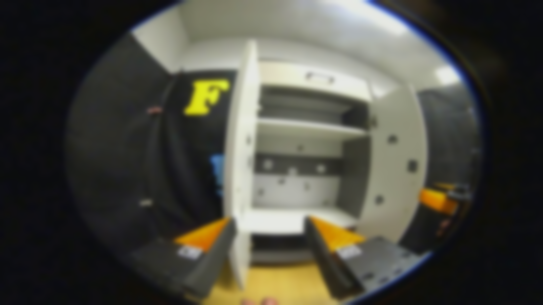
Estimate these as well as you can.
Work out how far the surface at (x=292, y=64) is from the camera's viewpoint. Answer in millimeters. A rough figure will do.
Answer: about 218 mm
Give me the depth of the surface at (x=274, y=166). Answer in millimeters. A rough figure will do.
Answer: about 316 mm
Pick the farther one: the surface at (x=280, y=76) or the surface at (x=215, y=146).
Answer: the surface at (x=215, y=146)
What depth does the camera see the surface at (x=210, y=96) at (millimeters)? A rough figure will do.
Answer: about 354 mm
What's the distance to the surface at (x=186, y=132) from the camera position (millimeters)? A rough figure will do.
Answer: about 345 mm
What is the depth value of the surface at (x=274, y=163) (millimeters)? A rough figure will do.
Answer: about 316 mm
